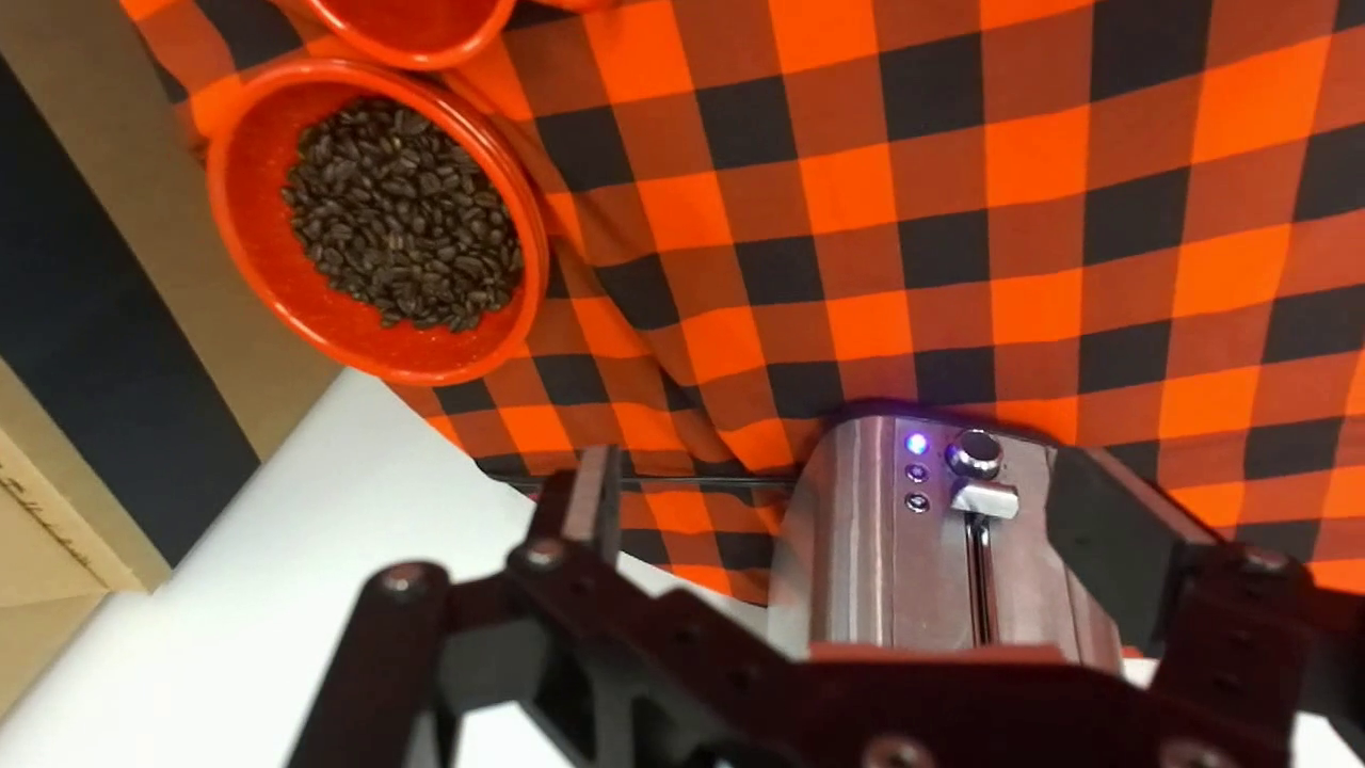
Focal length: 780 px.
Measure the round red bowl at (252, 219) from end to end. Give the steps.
Physical size ≈ 16.4 cm
Endpoints: (230, 105), (529, 330)
Size in pixels = √((529 - 230)² + (330 - 105)²) = 374 px
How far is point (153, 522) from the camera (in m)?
0.806
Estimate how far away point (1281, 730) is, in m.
0.078
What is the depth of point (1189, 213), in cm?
33.6
